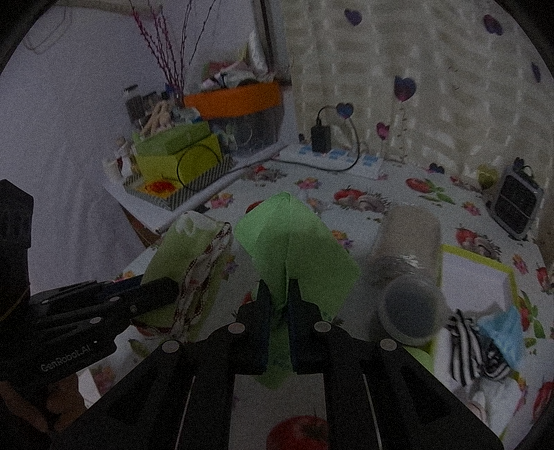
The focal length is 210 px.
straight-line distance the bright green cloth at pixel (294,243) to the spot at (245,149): 0.54 m
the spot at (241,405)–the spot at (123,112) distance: 1.12 m
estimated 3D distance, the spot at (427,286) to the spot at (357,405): 0.17 m
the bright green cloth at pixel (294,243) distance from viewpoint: 0.12 m
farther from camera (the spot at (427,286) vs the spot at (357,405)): the spot at (427,286)
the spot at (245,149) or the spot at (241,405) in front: the spot at (241,405)
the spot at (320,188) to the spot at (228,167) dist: 0.26 m
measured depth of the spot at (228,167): 0.54 m
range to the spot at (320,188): 0.42 m
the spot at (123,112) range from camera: 0.68 m
